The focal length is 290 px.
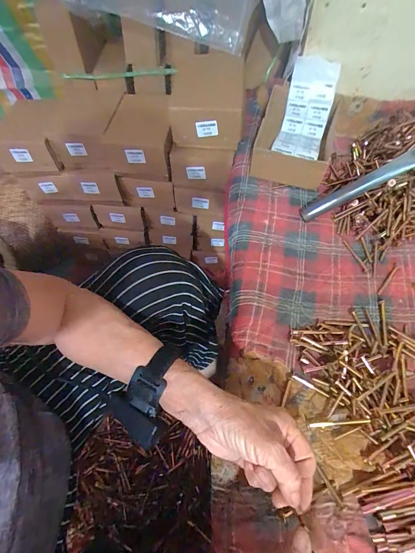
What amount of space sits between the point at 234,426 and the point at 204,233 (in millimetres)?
622

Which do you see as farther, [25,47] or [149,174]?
[25,47]

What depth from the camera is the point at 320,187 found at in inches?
22.02

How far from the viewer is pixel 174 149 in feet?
1.941

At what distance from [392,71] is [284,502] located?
2.500 feet

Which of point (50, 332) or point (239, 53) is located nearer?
point (50, 332)

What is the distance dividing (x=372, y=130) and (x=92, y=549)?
1029 millimetres

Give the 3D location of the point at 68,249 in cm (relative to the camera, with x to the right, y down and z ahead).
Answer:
(-42.9, -8.4, 90.0)

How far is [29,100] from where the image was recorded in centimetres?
79.2

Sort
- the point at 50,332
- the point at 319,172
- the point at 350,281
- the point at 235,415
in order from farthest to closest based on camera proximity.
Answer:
the point at 319,172
the point at 350,281
the point at 50,332
the point at 235,415

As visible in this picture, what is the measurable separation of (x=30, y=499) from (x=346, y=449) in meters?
0.340

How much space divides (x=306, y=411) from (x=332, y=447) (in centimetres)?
4.4

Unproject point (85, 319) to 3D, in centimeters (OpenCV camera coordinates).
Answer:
(-12.9, 4.5, 30.7)

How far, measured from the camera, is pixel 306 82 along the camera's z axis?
57.0 cm

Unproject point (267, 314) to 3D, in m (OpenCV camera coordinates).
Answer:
(0.087, 0.055, 0.420)

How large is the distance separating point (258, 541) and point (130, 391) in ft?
0.644

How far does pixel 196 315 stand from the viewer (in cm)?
42.2

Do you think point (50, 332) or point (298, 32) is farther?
point (298, 32)

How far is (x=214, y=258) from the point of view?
2.990 ft

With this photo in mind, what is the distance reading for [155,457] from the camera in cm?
62.0

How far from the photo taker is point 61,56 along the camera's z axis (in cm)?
67.7

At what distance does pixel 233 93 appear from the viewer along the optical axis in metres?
0.706

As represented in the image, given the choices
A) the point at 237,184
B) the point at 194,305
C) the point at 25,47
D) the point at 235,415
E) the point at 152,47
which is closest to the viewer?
the point at 235,415
